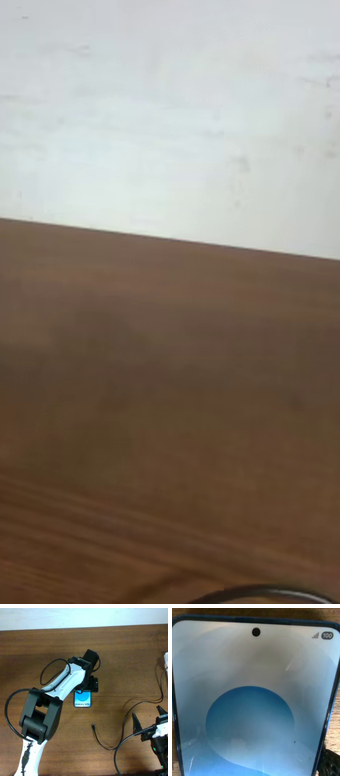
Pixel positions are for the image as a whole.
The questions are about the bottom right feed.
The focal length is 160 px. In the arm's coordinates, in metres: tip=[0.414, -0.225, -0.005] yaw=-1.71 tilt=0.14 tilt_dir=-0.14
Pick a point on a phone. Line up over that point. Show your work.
Phone: at (236, 718)
Going straight down, the gripper lands at: (244, 756)
Error right in the picture ≈ -0.004 m
Error up in the picture ≈ 0.028 m
Picture right, in the arm's axes = (cos(yaw), sin(yaw)) = (cos(-1.71), sin(-1.71)) = (-0.139, -0.990)
Picture up, in the arm's axes = (-sin(yaw), cos(yaw)) = (0.990, -0.139)
Move = error right × picture right + error up × picture up = -0.004 × (-0.139, -0.990) + 0.028 × (0.990, -0.139) = (0.028, 0.000) m
Target = tip + move = (0.414, -0.225) + (0.028, 0.000) = (0.442, -0.225) m
Distance to move = √(0.028² + 0.000²) = 0.028 m
Lined up before moving (within 0.02 m)? 0.028 ≥ 0.02, so no
